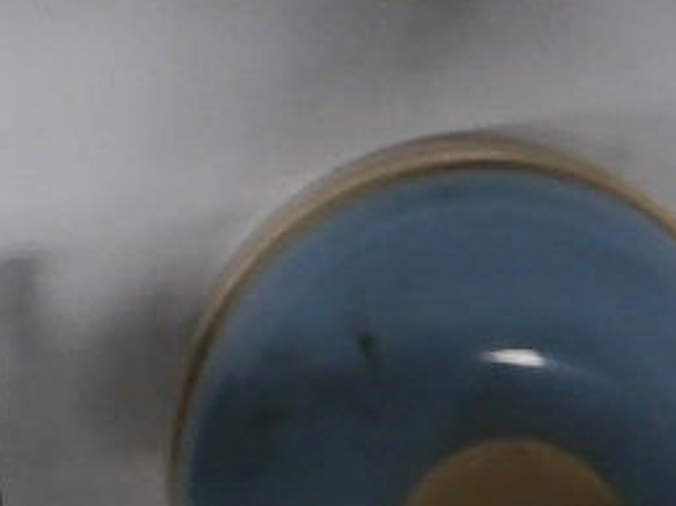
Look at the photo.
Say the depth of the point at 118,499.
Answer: ~15.1 cm
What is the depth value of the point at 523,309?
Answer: ~11.5 cm
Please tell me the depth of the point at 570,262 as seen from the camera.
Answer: ~11.8 cm
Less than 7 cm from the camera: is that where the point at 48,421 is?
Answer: No
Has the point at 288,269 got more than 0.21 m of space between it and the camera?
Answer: No
